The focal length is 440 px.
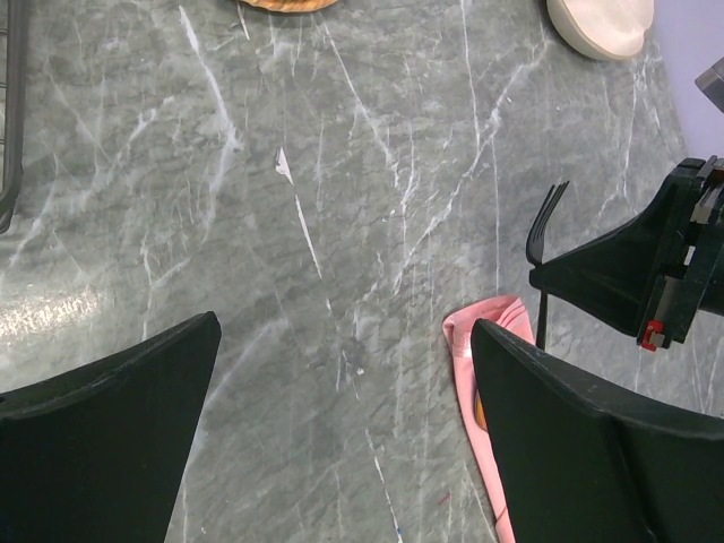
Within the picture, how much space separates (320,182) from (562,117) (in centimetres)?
31.5

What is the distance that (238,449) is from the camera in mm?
285

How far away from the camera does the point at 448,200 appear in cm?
39.4

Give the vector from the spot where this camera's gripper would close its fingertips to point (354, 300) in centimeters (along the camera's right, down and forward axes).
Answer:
(0.1, 0.2, 18.9)

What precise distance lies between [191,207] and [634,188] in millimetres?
518

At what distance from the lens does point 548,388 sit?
88 millimetres

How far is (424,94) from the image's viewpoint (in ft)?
1.294

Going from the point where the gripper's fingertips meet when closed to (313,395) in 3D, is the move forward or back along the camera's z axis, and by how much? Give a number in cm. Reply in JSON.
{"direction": "forward", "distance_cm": 16.5}

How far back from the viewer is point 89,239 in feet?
0.847

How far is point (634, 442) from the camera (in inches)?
2.37

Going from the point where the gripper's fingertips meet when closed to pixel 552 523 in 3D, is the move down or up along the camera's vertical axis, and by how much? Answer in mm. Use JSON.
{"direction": "down", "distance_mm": 31}

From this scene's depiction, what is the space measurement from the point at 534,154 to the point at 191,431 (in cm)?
43.6

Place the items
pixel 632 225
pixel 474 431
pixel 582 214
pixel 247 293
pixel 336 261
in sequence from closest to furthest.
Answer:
pixel 632 225 < pixel 247 293 < pixel 336 261 < pixel 474 431 < pixel 582 214

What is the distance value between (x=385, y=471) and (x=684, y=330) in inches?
8.64

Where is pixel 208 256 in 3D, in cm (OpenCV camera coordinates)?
(-10.0, -1.2, 29.0)

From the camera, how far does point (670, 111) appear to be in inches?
23.86

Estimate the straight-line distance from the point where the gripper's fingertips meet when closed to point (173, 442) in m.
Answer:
0.061

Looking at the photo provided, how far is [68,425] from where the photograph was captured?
7.4 cm

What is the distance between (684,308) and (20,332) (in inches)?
14.17

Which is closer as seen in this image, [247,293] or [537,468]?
[537,468]

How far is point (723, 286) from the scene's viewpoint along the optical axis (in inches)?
8.99

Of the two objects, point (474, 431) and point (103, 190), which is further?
point (474, 431)

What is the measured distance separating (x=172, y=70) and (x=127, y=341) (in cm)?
17.8

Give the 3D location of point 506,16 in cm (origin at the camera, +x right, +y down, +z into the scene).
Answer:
(15.3, -27.1, 46.0)

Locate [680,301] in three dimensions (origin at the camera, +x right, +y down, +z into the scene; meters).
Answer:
(0.173, 0.015, 0.236)

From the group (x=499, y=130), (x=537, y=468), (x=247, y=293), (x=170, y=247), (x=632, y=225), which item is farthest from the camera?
(x=499, y=130)

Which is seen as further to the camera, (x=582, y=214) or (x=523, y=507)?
(x=582, y=214)
